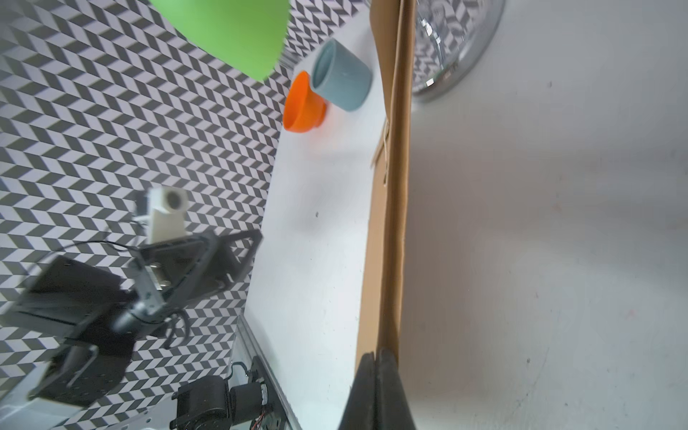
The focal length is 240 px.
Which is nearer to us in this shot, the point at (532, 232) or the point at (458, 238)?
The point at (532, 232).
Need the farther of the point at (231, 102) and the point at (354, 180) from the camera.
The point at (231, 102).
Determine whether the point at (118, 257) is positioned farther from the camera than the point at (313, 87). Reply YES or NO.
YES.
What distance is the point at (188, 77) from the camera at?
56.6 centimeters.
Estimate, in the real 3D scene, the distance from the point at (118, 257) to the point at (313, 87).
57.7 centimeters.
